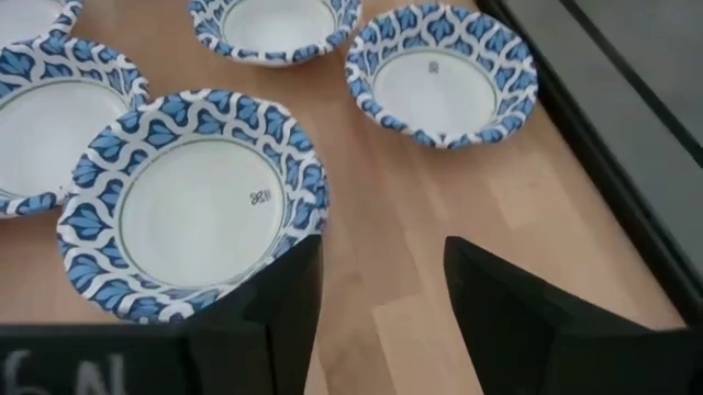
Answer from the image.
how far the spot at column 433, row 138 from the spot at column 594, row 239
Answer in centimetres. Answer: ~17 cm
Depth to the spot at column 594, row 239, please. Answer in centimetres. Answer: ~32 cm
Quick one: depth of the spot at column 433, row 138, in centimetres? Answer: ~31 cm
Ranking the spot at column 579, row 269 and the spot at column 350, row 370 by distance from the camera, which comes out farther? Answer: the spot at column 579, row 269
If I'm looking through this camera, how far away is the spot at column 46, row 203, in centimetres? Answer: ~27 cm
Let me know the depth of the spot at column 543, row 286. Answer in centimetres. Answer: ~7 cm
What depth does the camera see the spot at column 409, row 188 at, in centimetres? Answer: ~34 cm
